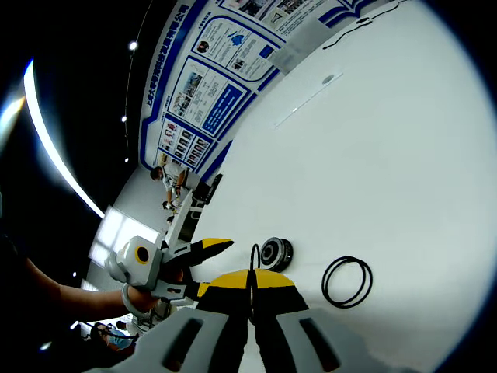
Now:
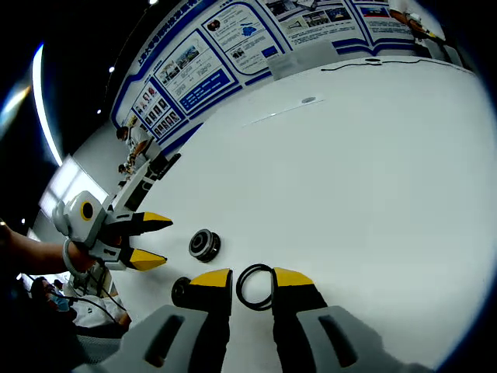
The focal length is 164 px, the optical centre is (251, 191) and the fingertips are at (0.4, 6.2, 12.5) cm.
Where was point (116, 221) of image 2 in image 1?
[174, 257]
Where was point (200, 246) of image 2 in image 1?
[272, 257]
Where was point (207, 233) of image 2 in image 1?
[277, 241]
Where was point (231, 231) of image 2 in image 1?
[300, 232]
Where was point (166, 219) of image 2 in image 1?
[226, 240]
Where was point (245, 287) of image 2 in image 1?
[330, 284]
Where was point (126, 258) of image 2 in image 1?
[193, 293]
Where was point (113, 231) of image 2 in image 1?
[173, 267]
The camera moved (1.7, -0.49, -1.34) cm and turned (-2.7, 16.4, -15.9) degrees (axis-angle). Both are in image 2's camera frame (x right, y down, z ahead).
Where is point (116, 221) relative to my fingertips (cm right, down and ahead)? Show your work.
Match in image 1: (174, 257)
Lens distortion: too large to triangulate
Depth: about 18.5 cm
Right of the camera: about -20.8 cm
Down from the camera: about 4.6 cm
Offset = (right, down, depth) - fingertips = (-20.8, 4.6, 18.5) - (0.4, 6.2, 12.5) = (-21.2, -1.6, 6.0) cm
Would the fingertips close on that exact spot? no
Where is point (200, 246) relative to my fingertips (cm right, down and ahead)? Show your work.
Match in image 1: (272, 257)
Lens distortion: small
Corrected for the turn = (272, 257) rotated by (2.7, -16.4, 15.9) degrees = (207, 246)
Disparity in x = 207 - 200 = 7 px, too small to triangulate
Depth: about 19.1 cm
Right of the camera: about -6.4 cm
Down from the camera: about 6.9 cm
Offset = (right, down, depth) - fingertips = (-6.4, 6.9, 19.1) - (0.4, 6.2, 12.5) = (-6.8, 0.7, 6.6) cm
Would the fingertips close on that exact spot? no
